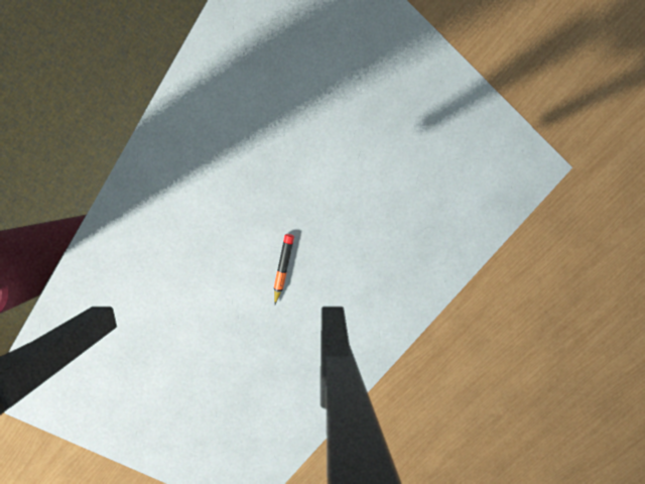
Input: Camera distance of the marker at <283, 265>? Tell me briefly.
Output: 30.0 centimeters, roughly.
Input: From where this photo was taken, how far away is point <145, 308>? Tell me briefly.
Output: About 31.6 centimeters.
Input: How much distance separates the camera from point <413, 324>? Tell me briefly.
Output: Roughly 34.2 centimeters.
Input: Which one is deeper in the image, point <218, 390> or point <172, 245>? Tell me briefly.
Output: point <218, 390>
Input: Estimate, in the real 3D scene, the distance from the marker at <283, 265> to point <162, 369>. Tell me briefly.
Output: It comes to 21.0 centimeters.
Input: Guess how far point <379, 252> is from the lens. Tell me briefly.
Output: Point <379, 252> sits about 31.5 centimeters away.
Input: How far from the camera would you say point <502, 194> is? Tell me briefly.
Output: Approximately 30.6 centimeters.
